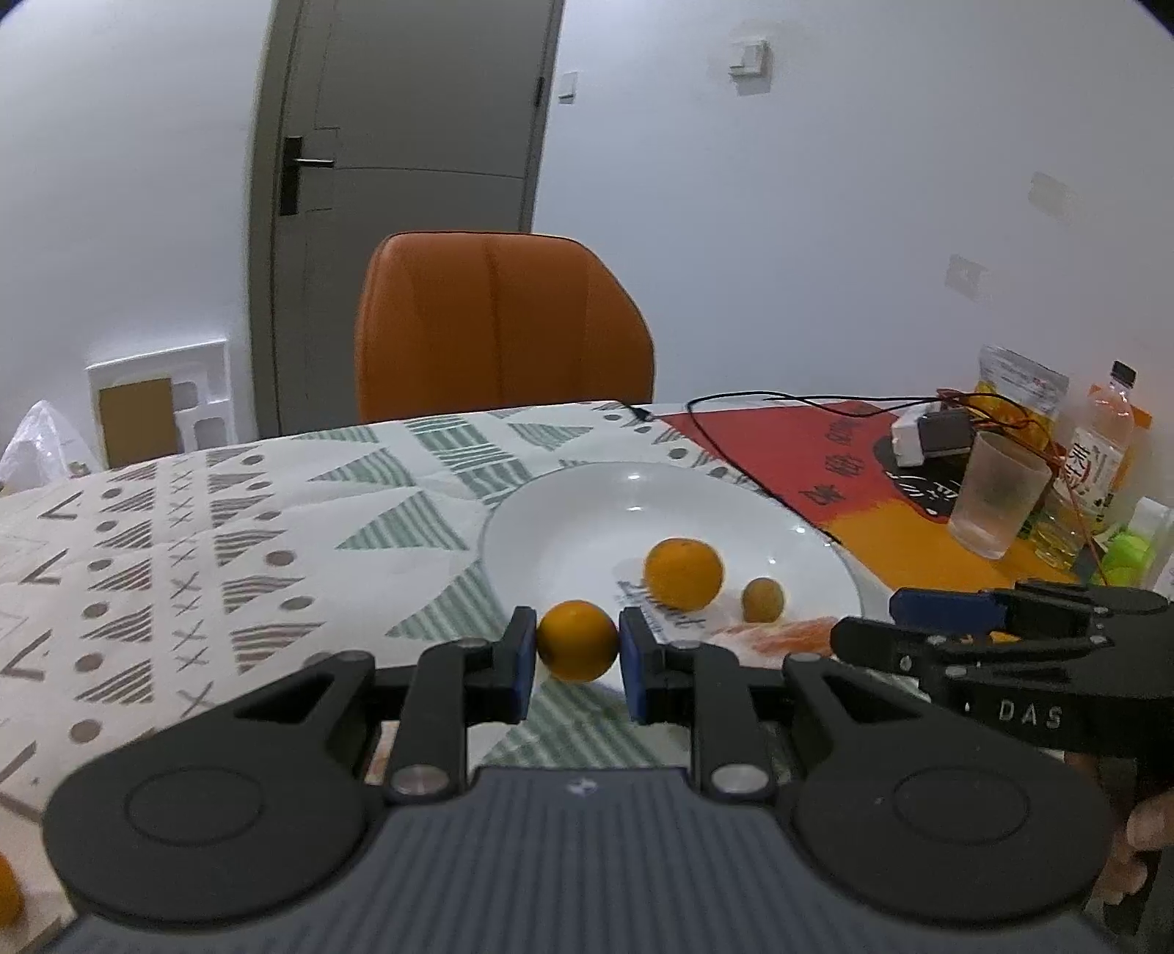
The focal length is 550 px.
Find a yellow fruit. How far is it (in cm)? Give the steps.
Position in the image: (682, 571)
Endpoints: (643, 567), (723, 581)
Span in pixels = √((723 - 643)² + (581 - 567)²) = 81 px
Real span ≈ 4.4 cm
Depth = focal length × real span / span in pixels = 550 × 4.4 / 81 = 29.9 cm
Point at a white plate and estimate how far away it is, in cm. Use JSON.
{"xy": [572, 534], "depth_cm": 32.8}
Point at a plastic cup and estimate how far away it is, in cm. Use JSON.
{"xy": [1004, 481], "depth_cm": 37.6}
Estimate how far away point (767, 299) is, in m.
0.979
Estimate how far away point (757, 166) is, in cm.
90.7
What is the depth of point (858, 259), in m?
0.789
